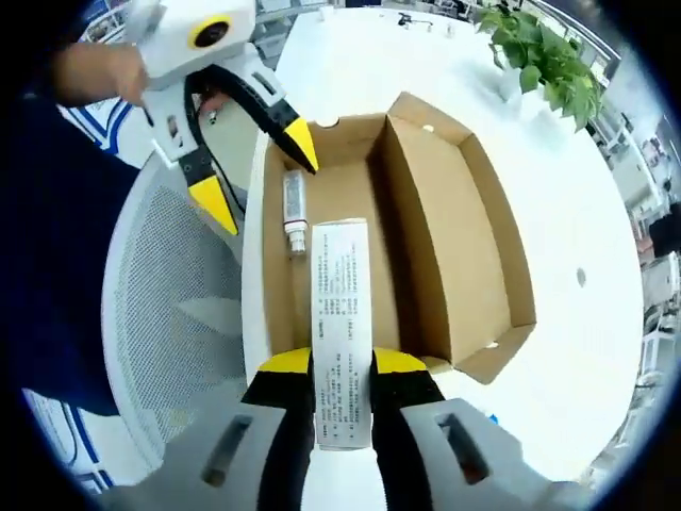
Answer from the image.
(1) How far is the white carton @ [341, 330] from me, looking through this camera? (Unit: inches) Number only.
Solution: 3.8
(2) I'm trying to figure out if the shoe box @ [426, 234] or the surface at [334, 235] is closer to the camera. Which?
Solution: surface at [334, 235]
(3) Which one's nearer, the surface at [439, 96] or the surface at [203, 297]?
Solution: surface at [203, 297]
